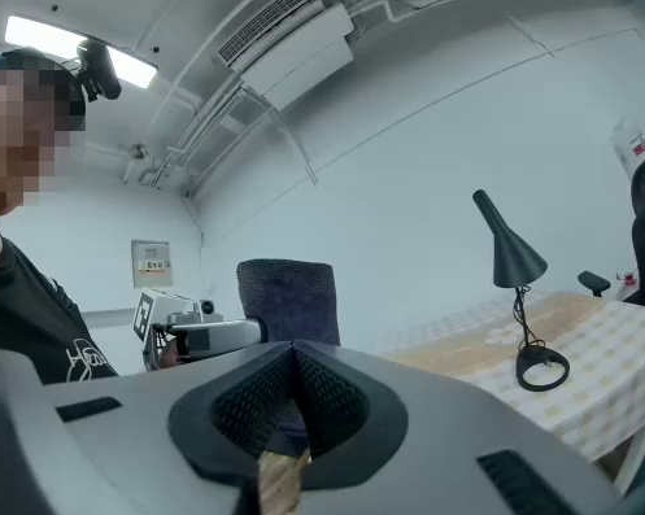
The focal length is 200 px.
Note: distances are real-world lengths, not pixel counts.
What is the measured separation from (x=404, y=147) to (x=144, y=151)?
2377 mm

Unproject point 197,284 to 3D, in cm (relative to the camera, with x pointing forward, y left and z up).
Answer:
(217.4, 156.7, -36.9)

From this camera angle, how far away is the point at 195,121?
1.503 metres

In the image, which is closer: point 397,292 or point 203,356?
point 203,356

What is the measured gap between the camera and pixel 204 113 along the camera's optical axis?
1486 millimetres

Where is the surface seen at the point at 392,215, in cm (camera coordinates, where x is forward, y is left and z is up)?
(137.1, -50.7, 29.2)

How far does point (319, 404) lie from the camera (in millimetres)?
81

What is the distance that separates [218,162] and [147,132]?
3.294 ft

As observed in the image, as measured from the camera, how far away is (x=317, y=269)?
0.172 m

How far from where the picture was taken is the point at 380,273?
1.397 metres

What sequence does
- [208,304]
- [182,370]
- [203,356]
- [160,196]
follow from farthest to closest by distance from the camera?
[160,196] → [208,304] → [203,356] → [182,370]

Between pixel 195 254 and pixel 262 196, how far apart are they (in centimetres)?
128.5

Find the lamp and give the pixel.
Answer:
(515, 263)

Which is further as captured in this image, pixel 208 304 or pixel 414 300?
pixel 414 300

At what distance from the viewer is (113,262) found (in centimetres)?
135.1

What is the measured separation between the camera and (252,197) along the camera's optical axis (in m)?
1.981

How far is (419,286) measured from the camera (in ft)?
4.181

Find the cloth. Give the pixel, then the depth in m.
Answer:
[288, 295], 0.158 m

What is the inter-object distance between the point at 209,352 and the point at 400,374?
0.151 meters
